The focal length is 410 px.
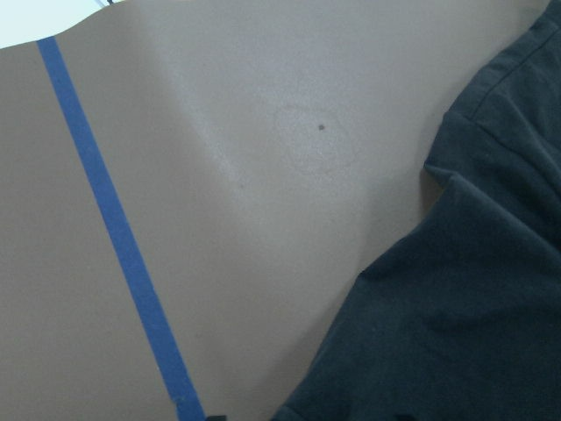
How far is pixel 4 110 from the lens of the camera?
8.33 inches

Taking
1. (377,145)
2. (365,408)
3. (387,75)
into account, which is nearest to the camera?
(365,408)

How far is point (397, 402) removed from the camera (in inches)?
6.92

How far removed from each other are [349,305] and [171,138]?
12.6 centimetres

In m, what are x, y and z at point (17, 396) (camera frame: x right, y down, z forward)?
(-0.104, 0.073, 0.160)

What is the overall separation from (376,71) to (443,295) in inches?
5.61

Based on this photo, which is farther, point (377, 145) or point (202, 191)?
point (377, 145)

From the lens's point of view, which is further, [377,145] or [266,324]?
[377,145]

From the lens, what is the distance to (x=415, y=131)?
0.795 feet

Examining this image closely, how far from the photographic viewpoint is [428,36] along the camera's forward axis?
27.5 cm

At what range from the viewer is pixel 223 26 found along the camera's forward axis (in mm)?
255

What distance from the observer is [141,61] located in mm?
235

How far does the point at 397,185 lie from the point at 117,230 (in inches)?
5.79

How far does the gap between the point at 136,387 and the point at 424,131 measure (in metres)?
0.203

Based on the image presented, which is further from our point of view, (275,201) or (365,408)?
(275,201)

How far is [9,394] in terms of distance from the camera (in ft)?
0.526

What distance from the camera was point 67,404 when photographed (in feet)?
0.530

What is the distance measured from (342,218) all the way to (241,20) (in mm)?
145

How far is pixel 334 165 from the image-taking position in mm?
224

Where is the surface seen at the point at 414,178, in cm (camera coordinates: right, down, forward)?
(7.5, -1.9, 22.9)

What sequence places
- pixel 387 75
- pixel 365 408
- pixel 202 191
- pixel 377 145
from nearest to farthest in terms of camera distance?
pixel 365 408 < pixel 202 191 < pixel 377 145 < pixel 387 75

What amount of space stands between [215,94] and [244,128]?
2.8cm

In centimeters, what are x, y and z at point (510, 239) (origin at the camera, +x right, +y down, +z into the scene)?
(11.7, 1.3, 20.7)
